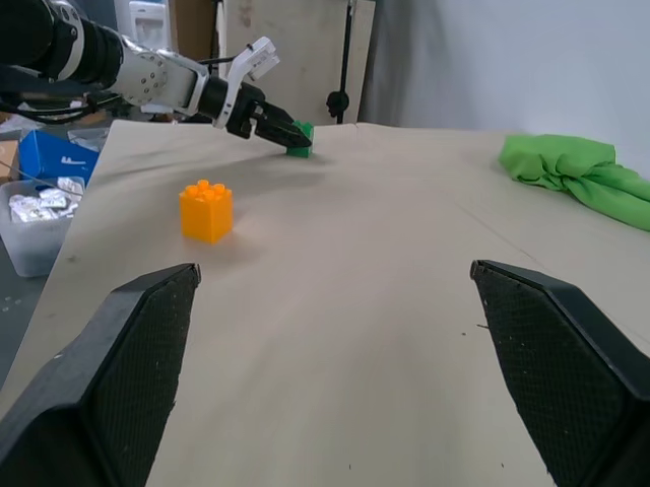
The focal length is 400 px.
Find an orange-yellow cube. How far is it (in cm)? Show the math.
Location: (206, 203)
Edge pixels: (204, 179), (208, 241)
Size in pixels = sqrt((208 - 204)^2 + (241 - 179)^2) = 62 px
Real size ≈ 5.3 cm
Distance from the camera = focal length * real size / size in pixels = 400 * 5.3 / 62 = 34.2 cm
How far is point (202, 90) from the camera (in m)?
0.466
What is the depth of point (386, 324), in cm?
27.1
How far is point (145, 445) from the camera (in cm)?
7.0
